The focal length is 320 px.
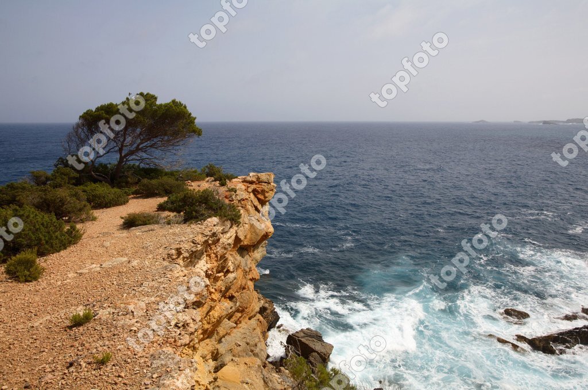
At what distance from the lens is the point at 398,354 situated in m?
19.4

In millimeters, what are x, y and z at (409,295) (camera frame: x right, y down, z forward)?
(8867, 7761, 24344)

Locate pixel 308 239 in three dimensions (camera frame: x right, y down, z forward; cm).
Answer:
(149, 465, 3344)

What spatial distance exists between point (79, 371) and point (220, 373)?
6233mm

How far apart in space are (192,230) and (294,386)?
854 centimetres

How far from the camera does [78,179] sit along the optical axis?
21.8 m

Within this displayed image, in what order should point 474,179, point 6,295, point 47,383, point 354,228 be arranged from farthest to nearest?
point 474,179
point 354,228
point 6,295
point 47,383

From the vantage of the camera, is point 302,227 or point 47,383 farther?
point 302,227

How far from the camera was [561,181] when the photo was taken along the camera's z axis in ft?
184

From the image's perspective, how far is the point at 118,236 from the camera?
46.7ft

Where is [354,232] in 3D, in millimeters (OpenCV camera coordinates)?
(6696, 4094, 34938)

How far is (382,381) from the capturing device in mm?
17594

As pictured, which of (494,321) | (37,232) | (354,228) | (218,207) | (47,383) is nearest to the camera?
(47,383)

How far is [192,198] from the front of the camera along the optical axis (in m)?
16.9

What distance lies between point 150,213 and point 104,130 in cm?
981

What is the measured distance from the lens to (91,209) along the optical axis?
17.2m

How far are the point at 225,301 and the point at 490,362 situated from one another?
617 inches

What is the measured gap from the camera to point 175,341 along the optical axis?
8898 mm

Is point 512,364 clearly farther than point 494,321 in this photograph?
No

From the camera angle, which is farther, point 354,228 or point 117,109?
point 354,228

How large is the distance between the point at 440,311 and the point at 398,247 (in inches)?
368

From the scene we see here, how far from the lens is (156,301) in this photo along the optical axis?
32.6 ft

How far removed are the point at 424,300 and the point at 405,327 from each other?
3756 mm
